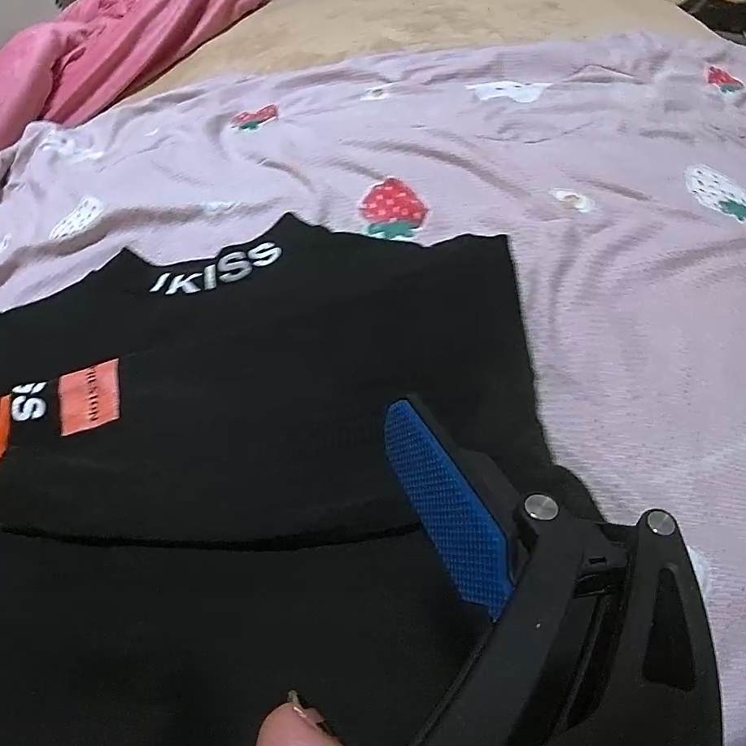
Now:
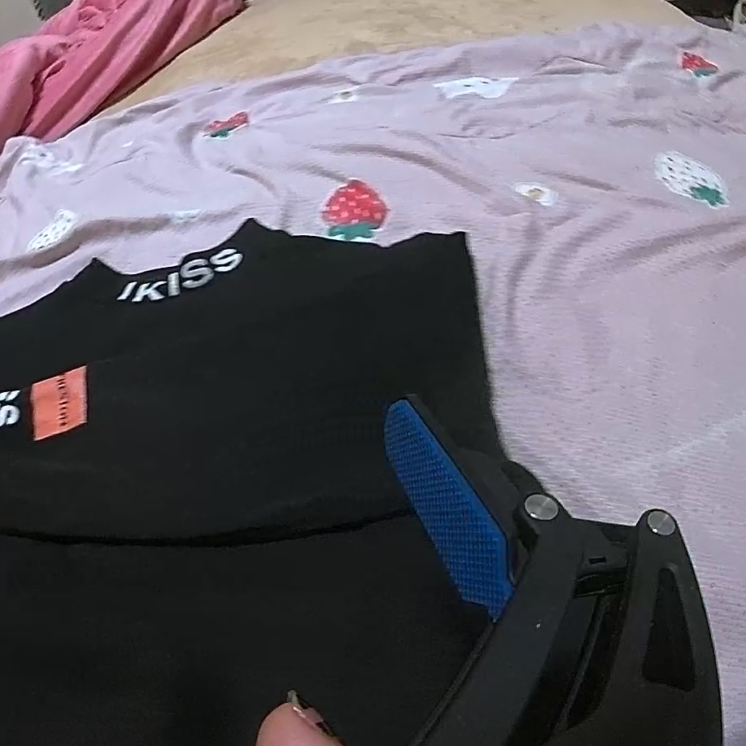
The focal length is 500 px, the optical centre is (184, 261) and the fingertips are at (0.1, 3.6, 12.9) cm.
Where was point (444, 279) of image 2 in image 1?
[487, 281]
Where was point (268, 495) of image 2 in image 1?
[315, 496]
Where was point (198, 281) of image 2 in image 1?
[236, 274]
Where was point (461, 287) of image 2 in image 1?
[504, 290]
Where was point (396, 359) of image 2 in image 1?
[443, 361]
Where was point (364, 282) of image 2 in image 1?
[403, 281]
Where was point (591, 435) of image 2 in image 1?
[632, 442]
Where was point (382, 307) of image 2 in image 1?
[427, 308]
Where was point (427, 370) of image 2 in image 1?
[469, 372]
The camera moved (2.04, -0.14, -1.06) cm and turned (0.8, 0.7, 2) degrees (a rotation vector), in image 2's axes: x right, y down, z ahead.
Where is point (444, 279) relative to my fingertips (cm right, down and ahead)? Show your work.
Same point in image 1: (487, 281)
Lens distortion: too large to triangulate
Estimated depth ≈ 25.3 cm
Right of the camera ≈ 14.6 cm
Down from the camera ≈ 1.0 cm
From the fingertips = (right, down, depth) − fingertips = (14.6, 1.0, 25.3) − (0.1, 3.6, 12.9) = (14.5, -2.6, 12.4) cm
Between the fingers? no
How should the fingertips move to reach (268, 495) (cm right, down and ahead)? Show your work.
Same point in image 1: (315, 496)
Lens distortion: too large to triangulate
Estimated depth ≈ 20.3 cm
Right of the camera ≈ 3.7 cm
Down from the camera ≈ 10.4 cm
From the fingertips = (right, down, depth) − fingertips = (3.7, 10.4, 20.3) − (0.1, 3.6, 12.9) = (3.6, 6.8, 7.4) cm
Between the fingers? no
